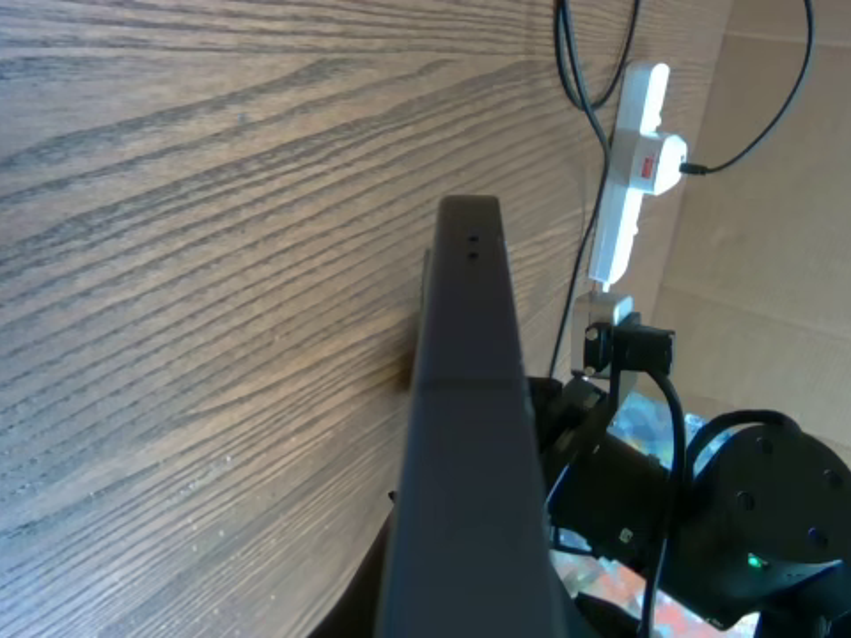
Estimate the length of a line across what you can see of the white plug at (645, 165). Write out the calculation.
True size ≈ 19.2 cm
Edge pixels: (626, 267), (665, 65)
Size in the image = sqrt((665 - 626)^2 + (267 - 65)^2) = 206 px
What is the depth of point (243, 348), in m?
0.222
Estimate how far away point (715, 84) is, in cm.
81.4
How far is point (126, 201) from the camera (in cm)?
16.7
